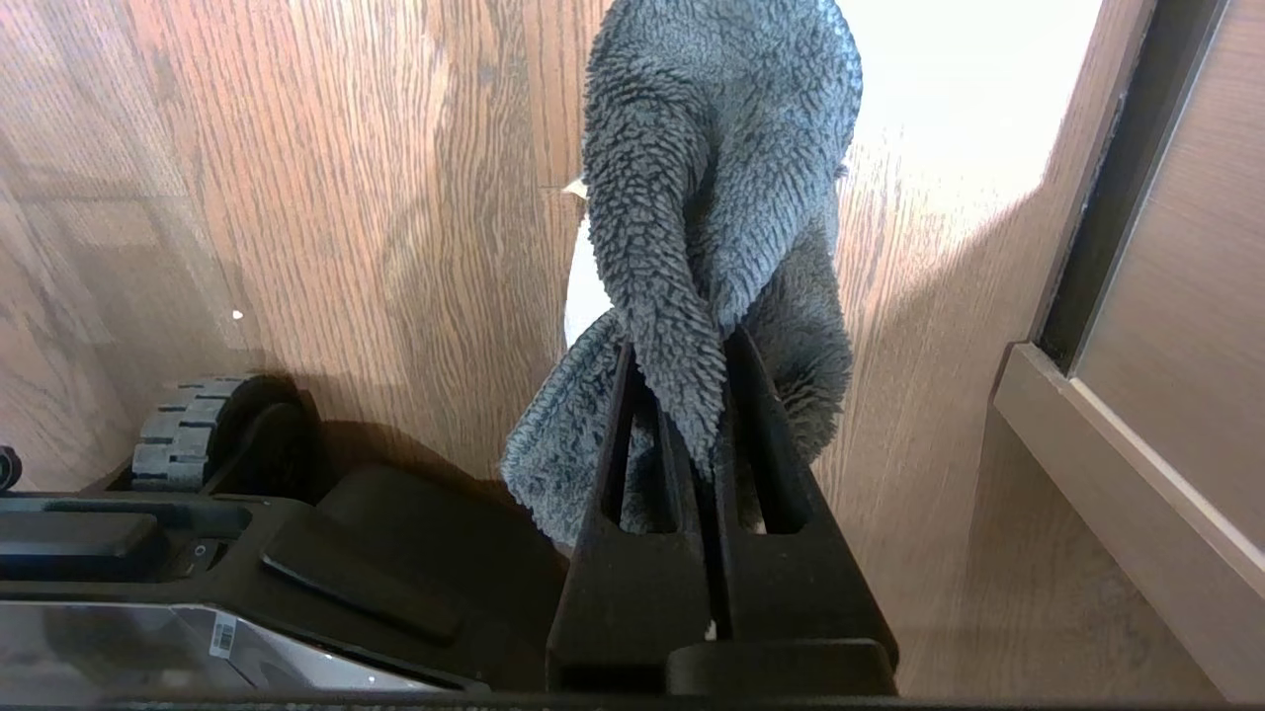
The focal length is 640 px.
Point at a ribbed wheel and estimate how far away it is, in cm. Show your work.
Pixel: (191, 433)
Endpoints: (173, 392), (229, 455)
Apparent span = √((229 − 173)² + (455 − 392)²) = 84 px
True span ≈ 6.1 cm
Distance from the camera = focal length × true span ÷ apparent span = 640 × 6.1 ÷ 84 = 46.5 cm
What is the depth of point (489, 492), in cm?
58.4
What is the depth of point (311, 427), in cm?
54.7
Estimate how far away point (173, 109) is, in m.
0.429
